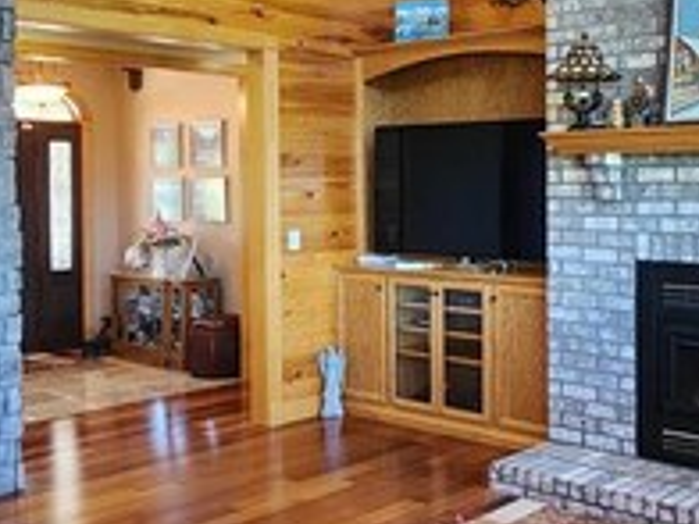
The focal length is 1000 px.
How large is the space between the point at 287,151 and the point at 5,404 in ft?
6.90

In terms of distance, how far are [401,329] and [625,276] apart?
1.87 m

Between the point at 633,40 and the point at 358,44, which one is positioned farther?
the point at 358,44

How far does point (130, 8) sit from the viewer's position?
216 inches

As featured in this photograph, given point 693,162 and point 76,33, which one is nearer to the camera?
point 693,162

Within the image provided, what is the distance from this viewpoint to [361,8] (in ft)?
20.7

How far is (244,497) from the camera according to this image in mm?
4787

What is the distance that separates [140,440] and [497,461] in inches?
84.0

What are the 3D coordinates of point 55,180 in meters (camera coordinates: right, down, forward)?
(-2.38, -0.72, 9.17)

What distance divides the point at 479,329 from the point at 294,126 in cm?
172

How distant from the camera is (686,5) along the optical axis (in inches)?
163

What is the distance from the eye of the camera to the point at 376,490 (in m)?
4.77

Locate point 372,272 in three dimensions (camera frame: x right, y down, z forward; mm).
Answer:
(184, 56, 6202)

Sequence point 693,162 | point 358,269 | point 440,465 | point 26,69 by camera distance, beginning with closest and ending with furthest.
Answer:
point 693,162, point 440,465, point 358,269, point 26,69

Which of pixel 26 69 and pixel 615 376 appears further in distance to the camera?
pixel 26 69

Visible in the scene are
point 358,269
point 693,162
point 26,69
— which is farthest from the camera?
point 26,69

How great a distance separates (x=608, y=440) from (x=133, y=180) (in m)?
5.78

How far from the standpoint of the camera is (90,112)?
925 cm

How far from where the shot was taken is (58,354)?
9018 mm

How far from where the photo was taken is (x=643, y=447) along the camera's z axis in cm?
448

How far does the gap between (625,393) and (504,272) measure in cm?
122

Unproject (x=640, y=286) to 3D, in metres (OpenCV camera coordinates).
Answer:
(1.35, 0.12, 4.46)

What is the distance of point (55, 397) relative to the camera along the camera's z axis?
721cm
